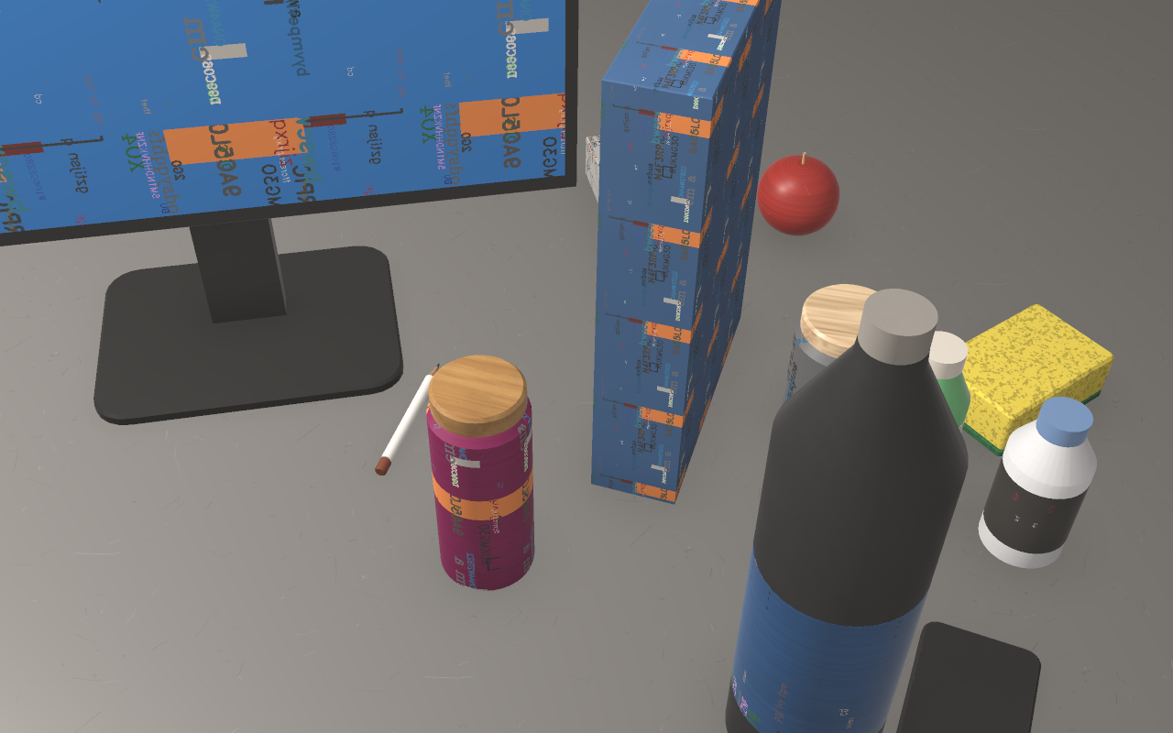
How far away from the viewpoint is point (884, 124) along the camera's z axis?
120.2 cm

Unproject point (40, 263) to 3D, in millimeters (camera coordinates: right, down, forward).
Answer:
(-442, -84, 1029)

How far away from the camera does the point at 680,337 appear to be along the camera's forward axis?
0.75m

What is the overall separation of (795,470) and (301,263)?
0.58 metres

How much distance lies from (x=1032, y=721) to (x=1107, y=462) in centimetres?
23.5

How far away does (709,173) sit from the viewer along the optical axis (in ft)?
2.23

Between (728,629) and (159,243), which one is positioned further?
(159,243)

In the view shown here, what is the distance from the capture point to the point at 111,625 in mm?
774

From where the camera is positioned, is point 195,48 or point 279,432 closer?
point 195,48

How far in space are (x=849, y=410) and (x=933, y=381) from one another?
1.50 inches

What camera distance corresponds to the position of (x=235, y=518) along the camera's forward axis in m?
0.84

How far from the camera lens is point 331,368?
0.93 meters

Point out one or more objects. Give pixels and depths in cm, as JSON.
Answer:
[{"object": "pen", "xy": [405, 425], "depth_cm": 89.0}, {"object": "bottle", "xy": [848, 531], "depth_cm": 55.0}]

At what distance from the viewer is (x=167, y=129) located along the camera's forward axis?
836mm

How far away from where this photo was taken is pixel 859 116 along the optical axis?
47.66 inches

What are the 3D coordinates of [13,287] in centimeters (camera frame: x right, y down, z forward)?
(-45.4, -6.3, 100.7)

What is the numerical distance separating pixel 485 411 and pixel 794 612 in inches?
7.95

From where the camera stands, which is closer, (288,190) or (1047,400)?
(1047,400)
